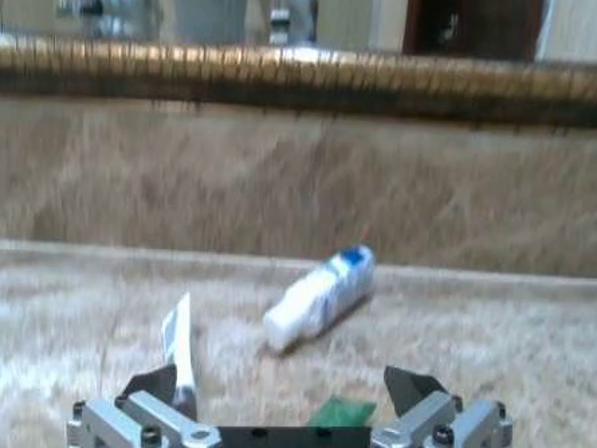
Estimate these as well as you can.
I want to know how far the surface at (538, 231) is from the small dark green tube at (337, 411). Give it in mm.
315

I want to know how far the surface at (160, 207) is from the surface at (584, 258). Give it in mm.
472

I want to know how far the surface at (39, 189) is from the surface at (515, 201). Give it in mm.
528

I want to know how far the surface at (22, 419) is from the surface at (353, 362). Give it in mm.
252

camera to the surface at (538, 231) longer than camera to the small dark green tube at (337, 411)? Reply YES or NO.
YES.

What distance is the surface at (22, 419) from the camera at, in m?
0.282

